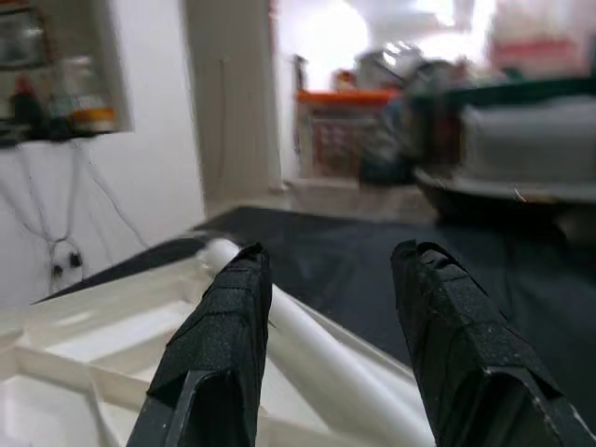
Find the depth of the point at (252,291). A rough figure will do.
roughly 78 millimetres
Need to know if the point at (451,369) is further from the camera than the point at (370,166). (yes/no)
no
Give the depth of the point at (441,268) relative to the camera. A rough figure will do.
roughly 82 millimetres
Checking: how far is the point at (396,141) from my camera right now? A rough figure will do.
roughly 996 millimetres
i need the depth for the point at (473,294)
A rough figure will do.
roughly 73 millimetres
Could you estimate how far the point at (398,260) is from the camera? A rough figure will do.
roughly 99 millimetres
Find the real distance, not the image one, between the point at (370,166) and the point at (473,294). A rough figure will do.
roughly 976 millimetres
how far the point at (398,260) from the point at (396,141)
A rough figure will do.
roughly 955 millimetres
